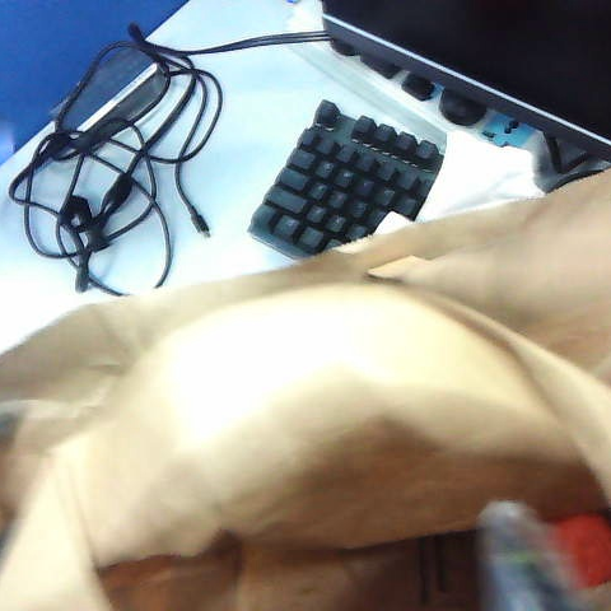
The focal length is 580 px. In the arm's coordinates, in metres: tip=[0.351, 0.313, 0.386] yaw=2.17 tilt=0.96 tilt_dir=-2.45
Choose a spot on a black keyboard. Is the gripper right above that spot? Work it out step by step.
Black keyboard: pixel (351, 172)
Spot straight below the gripper: (363, 546)
Offset right in the picture ≈ -0.003 m
Offset up in the picture ≈ 0.292 m
Picture right, in the arm's axes = (cos(yaw), sin(yaw)) = (cos(2.17), sin(2.17)) = (-0.564, 0.826)
Picture up, in the arm's axes = (-sin(yaw), cos(yaw)) = (-0.826, -0.564)
Move = offset right × picture right + offset up × picture up = -0.003 × (-0.564, 0.826) + 0.292 × (-0.826, -0.564) = (-0.239, -0.167) m
Goal = tip + move = (0.351, 0.313) + (-0.239, -0.167) = (0.112, 0.146) m
Length of the move = √((-0.239)² + (-0.167)²) = 0.292 m
Lined up (within 0.02 m)? 0.292 ≥ 0.02, so no
